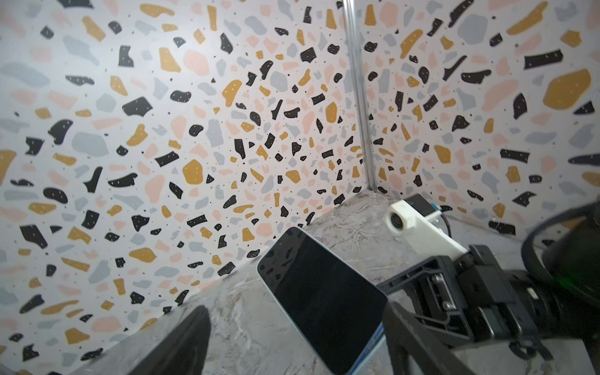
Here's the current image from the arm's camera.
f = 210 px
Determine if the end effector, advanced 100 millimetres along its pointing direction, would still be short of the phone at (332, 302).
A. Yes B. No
B.
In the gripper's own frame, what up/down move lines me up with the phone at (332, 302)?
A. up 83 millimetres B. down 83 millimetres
B.
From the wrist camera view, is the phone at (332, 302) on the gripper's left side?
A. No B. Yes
A.
